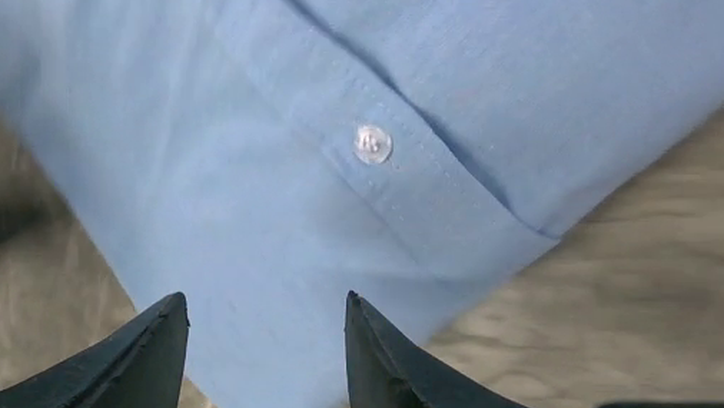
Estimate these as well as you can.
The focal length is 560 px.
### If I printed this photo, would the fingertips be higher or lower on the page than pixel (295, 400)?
higher

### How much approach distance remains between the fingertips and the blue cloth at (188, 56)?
~113mm

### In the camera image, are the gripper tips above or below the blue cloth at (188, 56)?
below

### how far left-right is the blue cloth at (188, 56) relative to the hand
left 33mm

